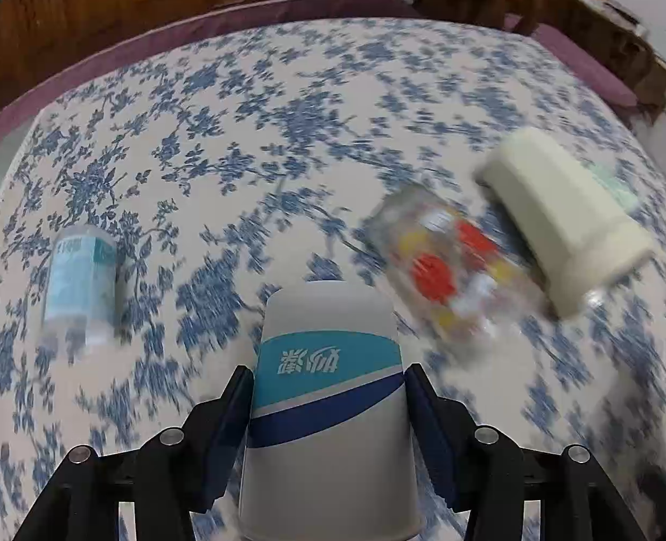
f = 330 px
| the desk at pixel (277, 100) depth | 31.4 cm |
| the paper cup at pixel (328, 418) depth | 8.7 cm |
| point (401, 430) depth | 9.2 cm |
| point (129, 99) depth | 33.3 cm |
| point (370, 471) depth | 7.9 cm |
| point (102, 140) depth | 29.7 cm |
